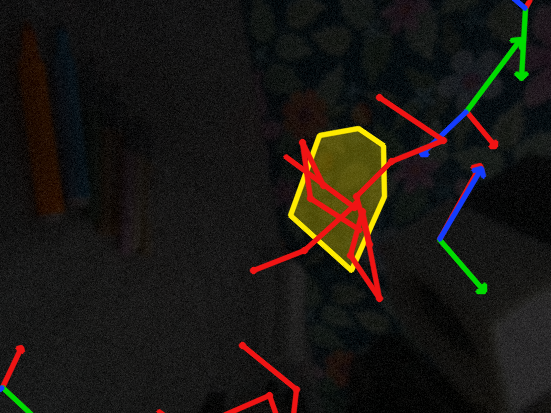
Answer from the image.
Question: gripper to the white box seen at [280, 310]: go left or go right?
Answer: Right

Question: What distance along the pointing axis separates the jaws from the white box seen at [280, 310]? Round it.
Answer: 35 cm

